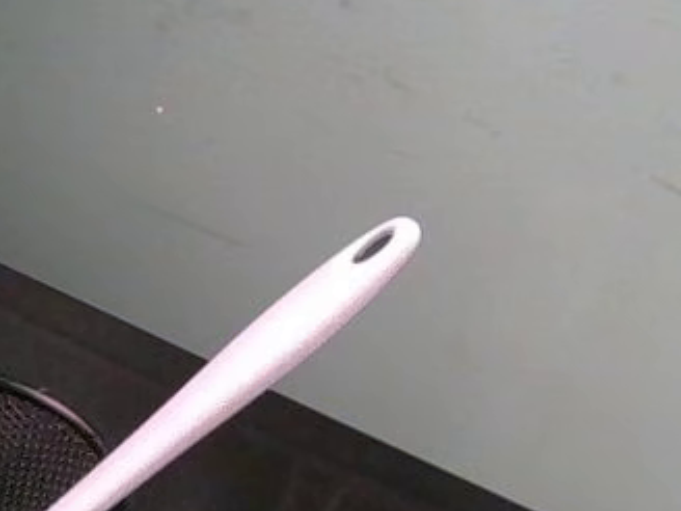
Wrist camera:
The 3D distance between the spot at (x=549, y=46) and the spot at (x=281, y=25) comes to 21.5 cm.
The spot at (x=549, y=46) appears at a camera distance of 65.2 cm.
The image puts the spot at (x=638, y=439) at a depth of 72.3 cm.
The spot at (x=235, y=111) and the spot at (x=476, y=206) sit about 22.3 cm from each other.
